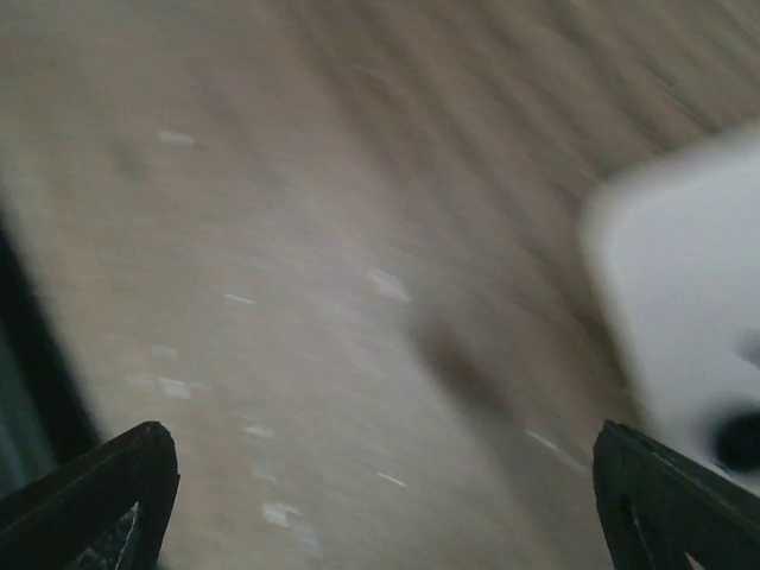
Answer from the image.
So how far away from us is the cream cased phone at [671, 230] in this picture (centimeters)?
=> The distance from the camera to the cream cased phone at [671, 230] is 10.9 cm.
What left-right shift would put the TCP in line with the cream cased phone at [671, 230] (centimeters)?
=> The lateral move that lines the hand up with the cream cased phone at [671, 230] is 6.8 cm to the right.
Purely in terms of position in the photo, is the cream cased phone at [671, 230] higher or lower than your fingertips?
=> In the photo, the cream cased phone at [671, 230] appears higher than the fingertips.
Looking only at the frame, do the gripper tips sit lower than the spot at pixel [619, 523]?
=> No.
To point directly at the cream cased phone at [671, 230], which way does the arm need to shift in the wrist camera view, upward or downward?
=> In the gripper's camera frame, the direction toward the cream cased phone at [671, 230] is up.
